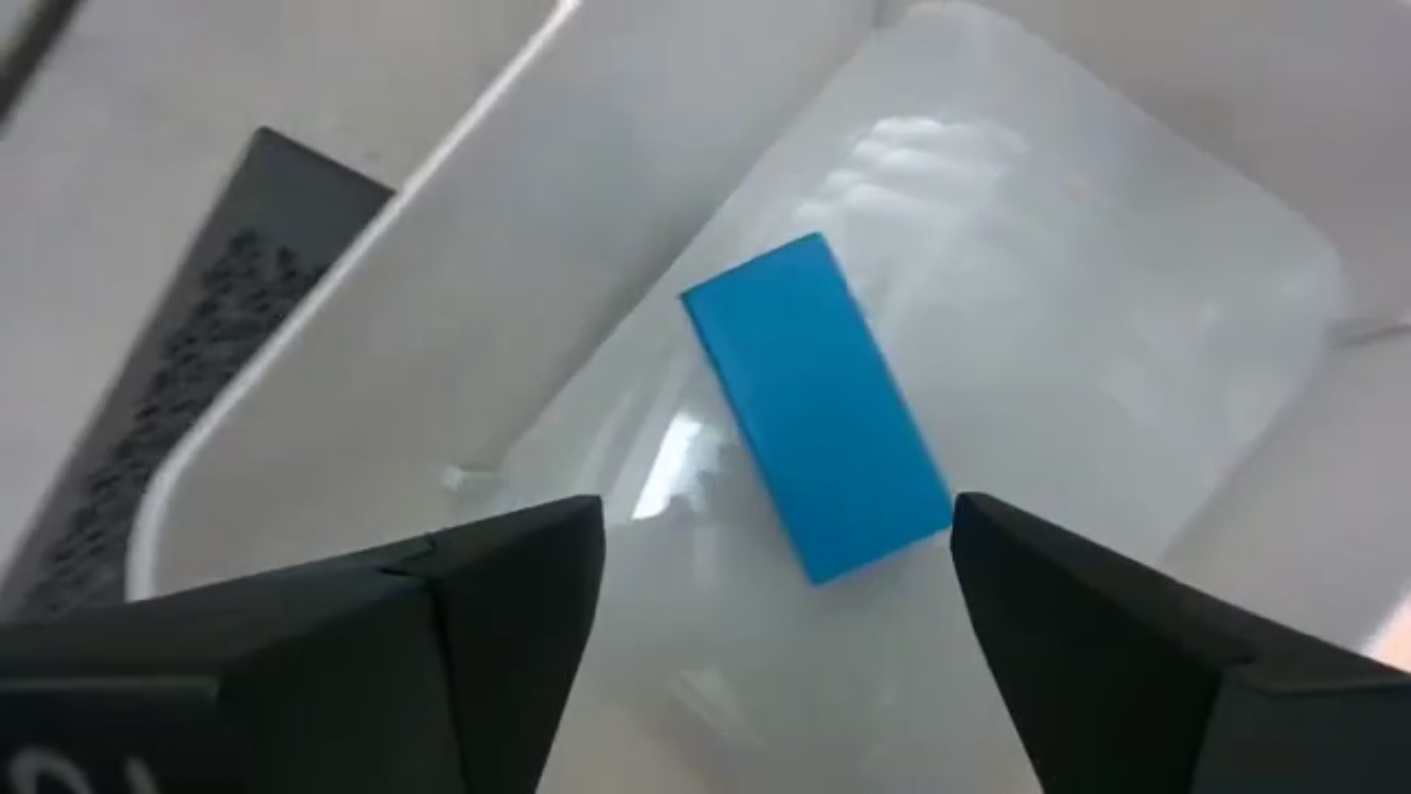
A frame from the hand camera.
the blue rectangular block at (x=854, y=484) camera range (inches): 5.1
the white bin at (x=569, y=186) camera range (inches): 4.5
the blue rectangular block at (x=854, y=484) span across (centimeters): 2.8
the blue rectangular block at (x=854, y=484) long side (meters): 0.059
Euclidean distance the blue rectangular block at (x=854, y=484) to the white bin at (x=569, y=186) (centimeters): 7.1
